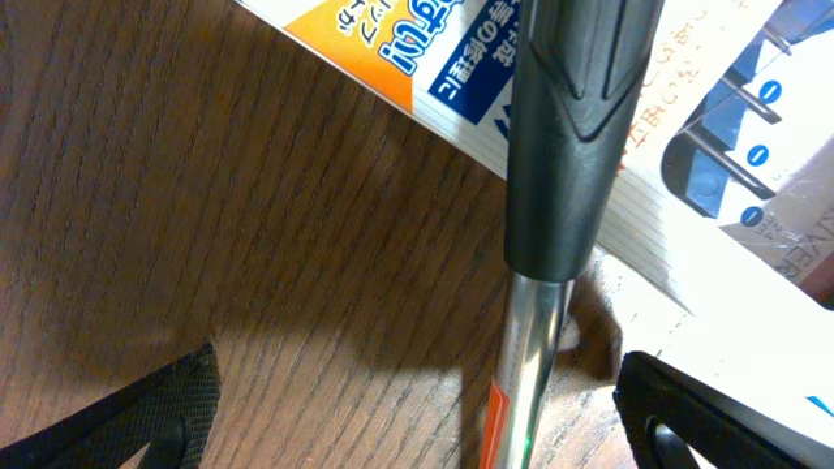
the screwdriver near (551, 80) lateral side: right
